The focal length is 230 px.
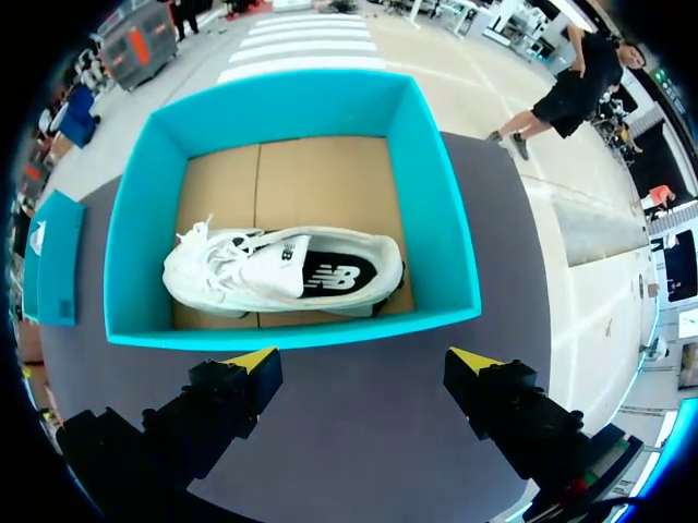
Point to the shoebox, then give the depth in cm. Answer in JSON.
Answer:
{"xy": [295, 109], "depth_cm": 25.4}

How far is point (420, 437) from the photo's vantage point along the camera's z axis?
10.85 inches

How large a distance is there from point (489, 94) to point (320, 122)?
2520mm

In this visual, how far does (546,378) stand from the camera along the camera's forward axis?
0.335 metres

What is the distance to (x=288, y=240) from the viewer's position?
196mm

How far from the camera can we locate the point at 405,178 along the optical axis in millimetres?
295

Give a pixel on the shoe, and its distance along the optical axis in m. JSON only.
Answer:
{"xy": [284, 272], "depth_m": 0.183}

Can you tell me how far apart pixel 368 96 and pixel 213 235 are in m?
0.262

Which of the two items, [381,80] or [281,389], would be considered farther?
[281,389]

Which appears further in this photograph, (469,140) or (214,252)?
(469,140)

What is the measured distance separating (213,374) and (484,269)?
0.379 m

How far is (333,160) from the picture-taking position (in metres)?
0.322

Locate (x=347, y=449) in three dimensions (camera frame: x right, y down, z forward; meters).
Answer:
(-0.024, 0.264, 0.257)

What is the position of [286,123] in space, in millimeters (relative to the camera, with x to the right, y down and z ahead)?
(-116, -215, 279)

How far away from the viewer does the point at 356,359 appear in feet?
0.934

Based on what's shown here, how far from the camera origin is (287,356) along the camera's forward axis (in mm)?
271

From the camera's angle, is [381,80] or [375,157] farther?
[375,157]

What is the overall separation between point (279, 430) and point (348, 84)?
47.5 centimetres

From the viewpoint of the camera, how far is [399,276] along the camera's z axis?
7.75 inches
